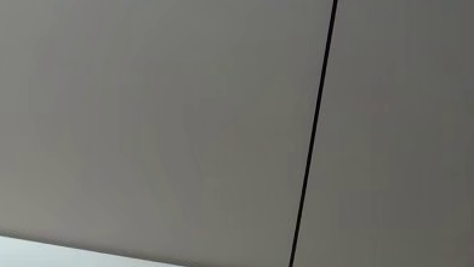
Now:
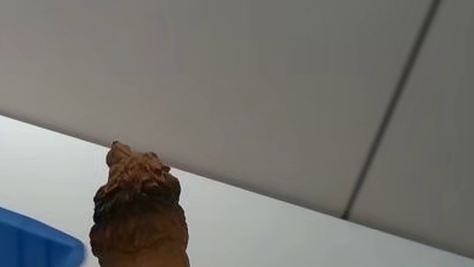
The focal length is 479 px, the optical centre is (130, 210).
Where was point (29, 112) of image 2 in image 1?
out of view
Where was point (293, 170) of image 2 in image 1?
[238, 246]
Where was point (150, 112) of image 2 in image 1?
[107, 211]
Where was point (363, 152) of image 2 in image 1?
[291, 223]
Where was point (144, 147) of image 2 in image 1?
[106, 243]
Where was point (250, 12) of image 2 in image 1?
[179, 122]
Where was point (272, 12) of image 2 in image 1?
[196, 120]
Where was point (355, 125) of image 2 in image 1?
[280, 202]
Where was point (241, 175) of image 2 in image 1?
[194, 256]
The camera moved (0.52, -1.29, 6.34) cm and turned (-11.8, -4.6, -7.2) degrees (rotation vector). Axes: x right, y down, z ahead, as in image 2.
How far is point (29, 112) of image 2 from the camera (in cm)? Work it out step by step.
Match in image 1: out of view, so can't triangulate
Depth: about 62.2 cm
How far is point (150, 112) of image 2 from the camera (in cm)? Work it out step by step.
Match in image 1: (107, 211)
Lens distortion: small
Corrected for the turn = (107, 211) rotated by (11.8, 4.6, 7.2) degrees = (152, 111)
Disparity in x = 152 - 150 = 2 px, too small to triangulate
Depth: about 54.9 cm
